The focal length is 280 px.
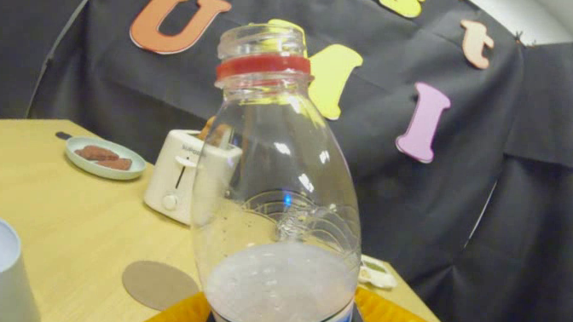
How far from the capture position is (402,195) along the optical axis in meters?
0.872

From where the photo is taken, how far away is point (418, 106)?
0.872m

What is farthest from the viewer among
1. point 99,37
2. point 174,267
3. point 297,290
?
point 99,37

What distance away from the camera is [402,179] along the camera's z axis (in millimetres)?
871

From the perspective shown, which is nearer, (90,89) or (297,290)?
(297,290)

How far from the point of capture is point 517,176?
80.1cm

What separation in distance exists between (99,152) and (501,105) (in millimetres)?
1433

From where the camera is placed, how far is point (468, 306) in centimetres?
70.5

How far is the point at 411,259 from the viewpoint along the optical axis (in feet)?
2.877

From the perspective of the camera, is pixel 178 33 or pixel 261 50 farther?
pixel 178 33

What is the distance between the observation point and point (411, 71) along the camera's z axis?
34.81 inches

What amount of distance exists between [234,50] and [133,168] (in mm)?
639

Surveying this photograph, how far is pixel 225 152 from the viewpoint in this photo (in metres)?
0.089

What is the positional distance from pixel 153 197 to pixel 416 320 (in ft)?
1.563

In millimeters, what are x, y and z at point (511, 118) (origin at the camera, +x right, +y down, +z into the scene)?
(962, -231, 900)

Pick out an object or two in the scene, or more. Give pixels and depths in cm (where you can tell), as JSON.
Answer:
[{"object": "white toaster", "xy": [176, 174], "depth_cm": 46.1}, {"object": "round brown coaster", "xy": [159, 284], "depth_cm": 29.5}, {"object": "pale green plate", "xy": [104, 157], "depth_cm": 58.5}, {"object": "wooden table", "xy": [62, 204], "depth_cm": 35.0}, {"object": "clear plastic bottle", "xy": [276, 221]}]

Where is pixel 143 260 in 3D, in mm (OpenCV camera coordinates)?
(-200, 156, 330)

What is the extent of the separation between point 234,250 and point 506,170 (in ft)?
3.857
